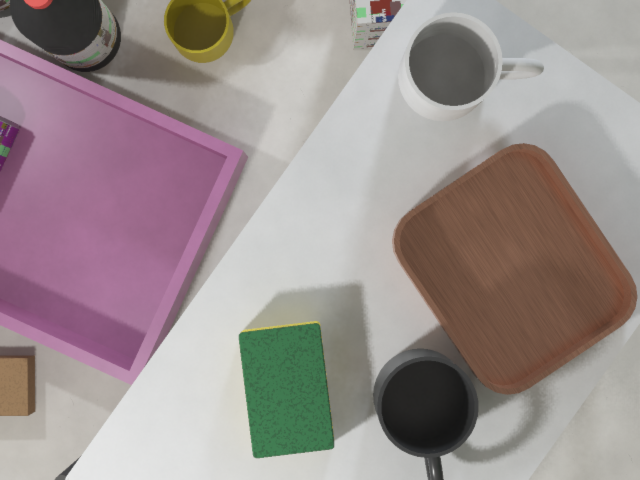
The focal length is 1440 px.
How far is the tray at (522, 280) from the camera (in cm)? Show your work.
Physical span ≈ 16.7 cm
Edges: (455, 180), (574, 357)
Apparent span = sqrt((574 - 455)^2 + (357 - 180)^2) = 213 px
Depth = focal length * physical span / apparent span = 1440 * 16.7 / 213 = 112.9 cm
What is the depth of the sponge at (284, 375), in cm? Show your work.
Physical span ≈ 9.9 cm
Edges: (278, 326), (294, 453)
Apparent span = sqrt((294 - 278)^2 + (453 - 326)^2) = 128 px
Depth = focal length * physical span / apparent span = 1440 * 9.9 / 128 = 111.4 cm
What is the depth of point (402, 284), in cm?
115.7
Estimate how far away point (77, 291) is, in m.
1.783
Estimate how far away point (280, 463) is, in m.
1.156
